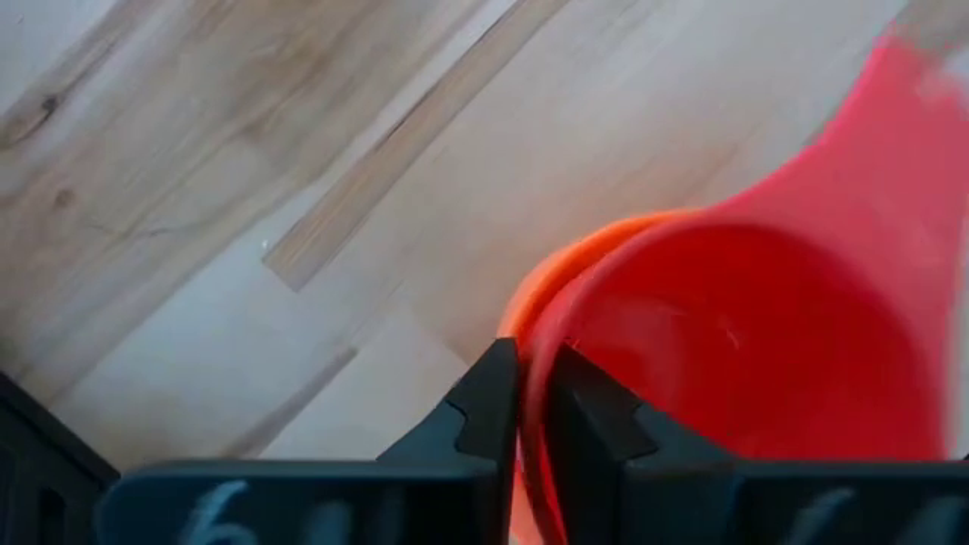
For alignment with the red cup at <741, 348>, is a left correction of the hand required? Answer yes or no.
Answer:
No
In the direction the gripper is pointing, how far off is the red cup at <741, 348>, in cm?
Answer:
2.8
